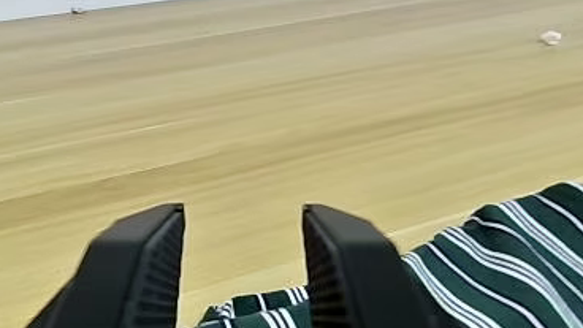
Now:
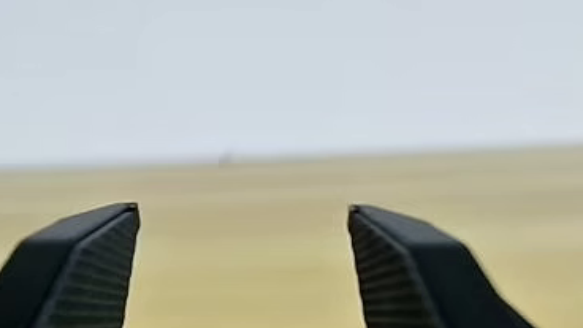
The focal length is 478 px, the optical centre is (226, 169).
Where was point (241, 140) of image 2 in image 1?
out of view
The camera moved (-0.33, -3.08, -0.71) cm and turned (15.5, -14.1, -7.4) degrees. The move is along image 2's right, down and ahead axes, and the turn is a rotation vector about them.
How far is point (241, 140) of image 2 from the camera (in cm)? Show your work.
In image 1: out of view, so can't triangulate
Depth ≈ 72.9 cm
